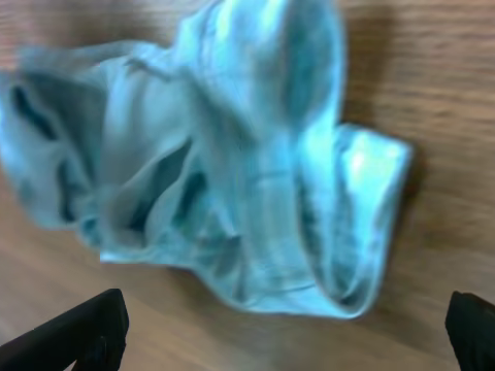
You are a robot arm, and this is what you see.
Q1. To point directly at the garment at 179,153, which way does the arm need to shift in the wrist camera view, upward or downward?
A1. Head up to aim at the garment at 179,153.

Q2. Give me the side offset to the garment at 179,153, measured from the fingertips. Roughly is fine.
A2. Probably 0.04 metres left.

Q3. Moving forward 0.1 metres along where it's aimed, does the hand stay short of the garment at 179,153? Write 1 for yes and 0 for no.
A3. 0

